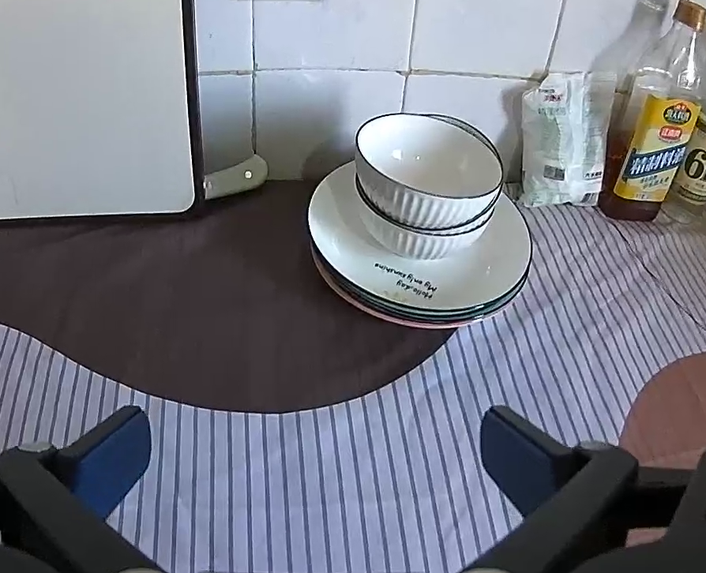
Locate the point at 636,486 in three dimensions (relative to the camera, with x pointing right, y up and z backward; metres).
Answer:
(0.045, -0.031, -0.081)

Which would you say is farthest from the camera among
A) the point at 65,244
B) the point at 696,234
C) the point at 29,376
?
the point at 696,234

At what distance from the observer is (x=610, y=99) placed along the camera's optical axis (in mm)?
586

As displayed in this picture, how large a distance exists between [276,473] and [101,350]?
0.179 metres

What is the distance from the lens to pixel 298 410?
0.432 meters

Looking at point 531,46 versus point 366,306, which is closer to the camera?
point 366,306

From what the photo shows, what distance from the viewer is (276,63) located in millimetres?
536

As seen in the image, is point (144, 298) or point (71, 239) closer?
point (144, 298)

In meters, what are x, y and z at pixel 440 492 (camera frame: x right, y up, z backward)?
(0.063, -0.145, -0.395)

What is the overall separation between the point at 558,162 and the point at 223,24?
365 millimetres

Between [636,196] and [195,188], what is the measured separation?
478 mm

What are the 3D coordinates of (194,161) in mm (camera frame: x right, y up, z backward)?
(-149, 119, -538)

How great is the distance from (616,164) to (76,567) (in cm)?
66.2

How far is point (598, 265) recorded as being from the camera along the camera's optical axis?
0.574 metres

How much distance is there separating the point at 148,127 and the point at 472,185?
0.293m

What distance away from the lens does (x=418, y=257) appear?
487mm

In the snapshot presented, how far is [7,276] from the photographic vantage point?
0.493 m

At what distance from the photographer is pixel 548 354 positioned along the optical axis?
0.488m

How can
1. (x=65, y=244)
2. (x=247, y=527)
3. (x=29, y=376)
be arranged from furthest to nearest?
(x=65, y=244)
(x=29, y=376)
(x=247, y=527)

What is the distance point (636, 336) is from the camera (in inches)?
20.09

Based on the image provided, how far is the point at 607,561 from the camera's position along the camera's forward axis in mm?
62

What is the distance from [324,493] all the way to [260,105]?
377mm

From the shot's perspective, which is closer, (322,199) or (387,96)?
(322,199)
